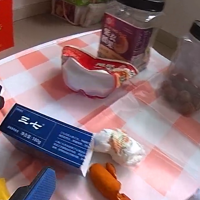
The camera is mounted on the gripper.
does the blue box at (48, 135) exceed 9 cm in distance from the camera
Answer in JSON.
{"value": true}
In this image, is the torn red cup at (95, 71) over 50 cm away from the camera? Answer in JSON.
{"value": false}
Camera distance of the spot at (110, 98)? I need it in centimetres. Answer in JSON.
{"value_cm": 32.0}
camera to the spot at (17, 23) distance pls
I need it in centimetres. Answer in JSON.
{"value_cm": 117.0}
